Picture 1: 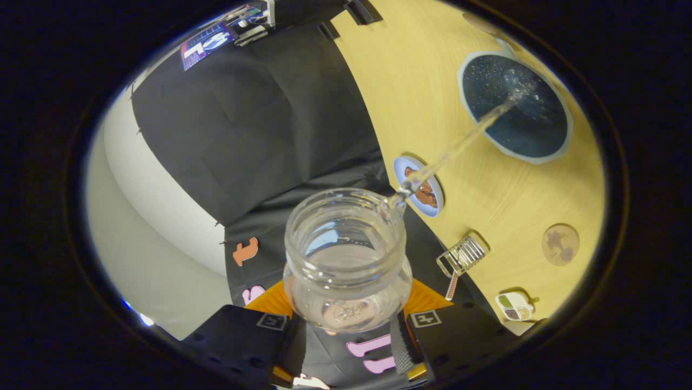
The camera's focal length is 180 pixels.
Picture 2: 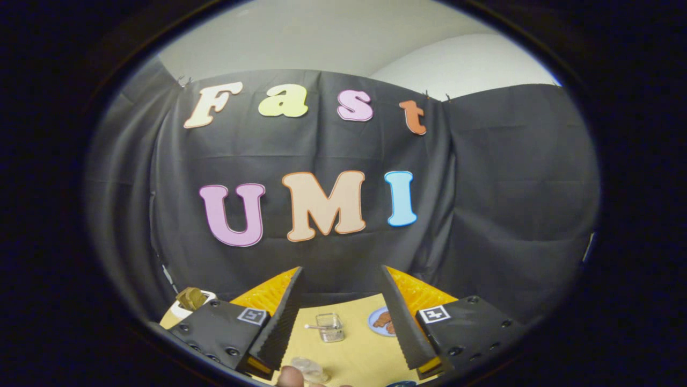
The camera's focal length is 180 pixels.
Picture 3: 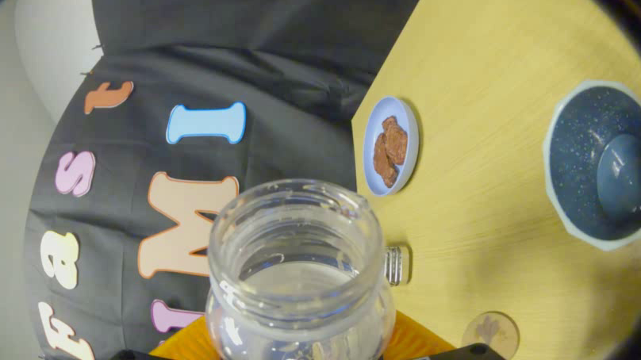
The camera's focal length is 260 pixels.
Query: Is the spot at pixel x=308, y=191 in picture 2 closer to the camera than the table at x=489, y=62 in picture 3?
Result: No.
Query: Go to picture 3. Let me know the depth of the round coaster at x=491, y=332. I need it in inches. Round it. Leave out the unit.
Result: 8
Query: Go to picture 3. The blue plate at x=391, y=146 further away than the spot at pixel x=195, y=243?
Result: No.
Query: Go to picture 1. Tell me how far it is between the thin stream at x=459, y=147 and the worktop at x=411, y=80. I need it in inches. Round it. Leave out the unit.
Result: 7
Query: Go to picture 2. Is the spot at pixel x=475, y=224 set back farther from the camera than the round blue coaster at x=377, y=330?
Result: Yes.
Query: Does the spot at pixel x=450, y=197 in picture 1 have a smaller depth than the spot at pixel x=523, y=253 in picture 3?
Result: No.
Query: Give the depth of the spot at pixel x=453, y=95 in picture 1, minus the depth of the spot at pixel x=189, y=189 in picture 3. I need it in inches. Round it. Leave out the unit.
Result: -22
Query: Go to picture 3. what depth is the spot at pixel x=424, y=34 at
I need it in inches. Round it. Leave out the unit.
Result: 17
